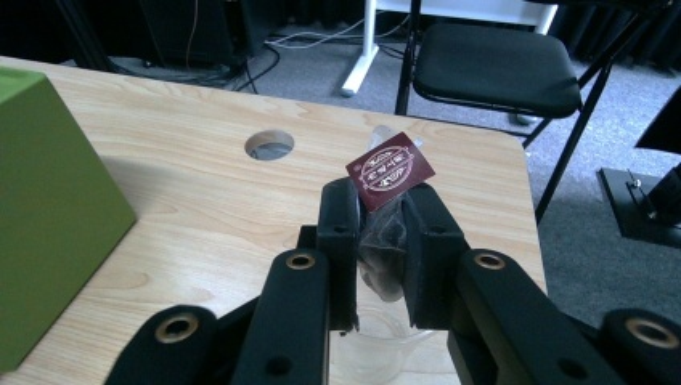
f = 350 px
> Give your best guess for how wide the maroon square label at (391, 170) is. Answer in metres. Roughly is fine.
0.02 metres
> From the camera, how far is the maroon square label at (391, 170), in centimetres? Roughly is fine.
10 centimetres
